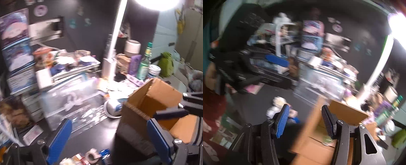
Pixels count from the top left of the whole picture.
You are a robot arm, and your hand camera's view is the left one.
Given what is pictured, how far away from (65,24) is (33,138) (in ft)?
1.591

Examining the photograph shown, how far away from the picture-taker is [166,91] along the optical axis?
1.033ft

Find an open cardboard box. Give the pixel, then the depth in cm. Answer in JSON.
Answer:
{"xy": [146, 104], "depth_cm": 36.6}

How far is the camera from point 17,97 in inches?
10.43

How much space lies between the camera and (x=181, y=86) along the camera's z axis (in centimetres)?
93.0

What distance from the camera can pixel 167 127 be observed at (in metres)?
0.318

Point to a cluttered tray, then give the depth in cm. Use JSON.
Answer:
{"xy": [67, 66], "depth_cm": 36.7}

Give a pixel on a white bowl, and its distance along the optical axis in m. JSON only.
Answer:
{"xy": [113, 108], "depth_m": 0.379}

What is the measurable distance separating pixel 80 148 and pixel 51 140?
27.4 centimetres

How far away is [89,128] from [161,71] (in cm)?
102.6

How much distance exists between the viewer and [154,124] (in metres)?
0.093

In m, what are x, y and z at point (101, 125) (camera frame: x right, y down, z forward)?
(-0.001, 0.157, 0.372)

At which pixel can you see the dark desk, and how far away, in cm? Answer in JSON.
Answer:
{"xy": [92, 134], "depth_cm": 33.9}

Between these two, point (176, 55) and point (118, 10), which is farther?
point (176, 55)

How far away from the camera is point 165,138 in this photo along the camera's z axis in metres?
0.071

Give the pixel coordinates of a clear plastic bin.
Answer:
(71, 99)

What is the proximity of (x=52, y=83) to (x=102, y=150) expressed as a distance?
25.6 centimetres

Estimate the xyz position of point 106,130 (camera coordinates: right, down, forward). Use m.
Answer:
(0.016, 0.169, 0.357)

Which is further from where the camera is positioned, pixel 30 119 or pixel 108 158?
pixel 30 119

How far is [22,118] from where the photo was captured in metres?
0.295

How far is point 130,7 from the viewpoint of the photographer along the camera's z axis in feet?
1.773

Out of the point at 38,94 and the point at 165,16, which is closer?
the point at 38,94
